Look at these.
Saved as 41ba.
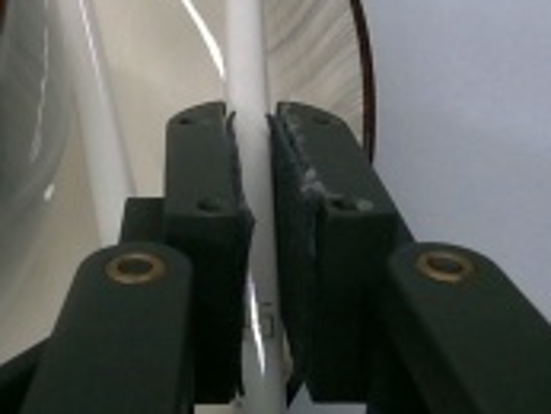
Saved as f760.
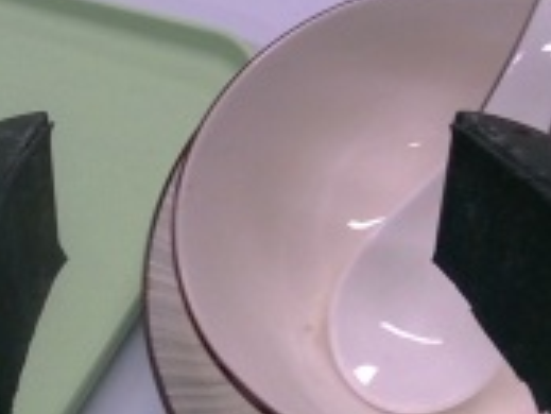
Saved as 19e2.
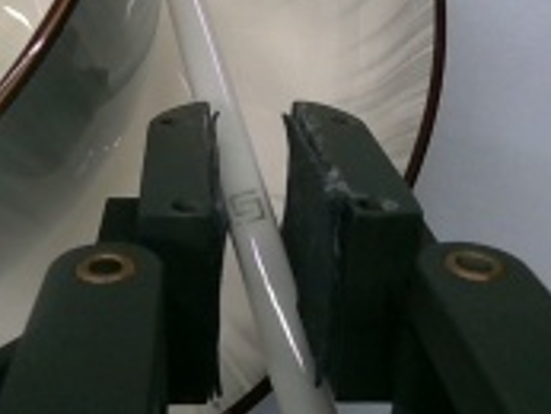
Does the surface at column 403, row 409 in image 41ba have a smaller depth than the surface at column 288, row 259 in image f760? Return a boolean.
true

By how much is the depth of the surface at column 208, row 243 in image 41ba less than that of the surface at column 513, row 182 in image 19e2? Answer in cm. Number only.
5.7

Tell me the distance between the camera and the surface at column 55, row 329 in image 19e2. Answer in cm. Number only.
6.1

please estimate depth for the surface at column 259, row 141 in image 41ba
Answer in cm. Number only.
10.9

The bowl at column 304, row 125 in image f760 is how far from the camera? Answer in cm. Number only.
17.8

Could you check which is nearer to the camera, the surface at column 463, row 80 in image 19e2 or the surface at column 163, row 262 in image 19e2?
surface at column 163, row 262 in image 19e2

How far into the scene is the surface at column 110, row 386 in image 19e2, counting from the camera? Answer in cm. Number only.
5.5

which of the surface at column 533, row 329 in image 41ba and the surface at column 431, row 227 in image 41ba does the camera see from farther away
surface at column 431, row 227 in image 41ba

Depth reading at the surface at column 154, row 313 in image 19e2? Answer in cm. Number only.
6.4

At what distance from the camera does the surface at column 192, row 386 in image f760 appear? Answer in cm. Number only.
17.5

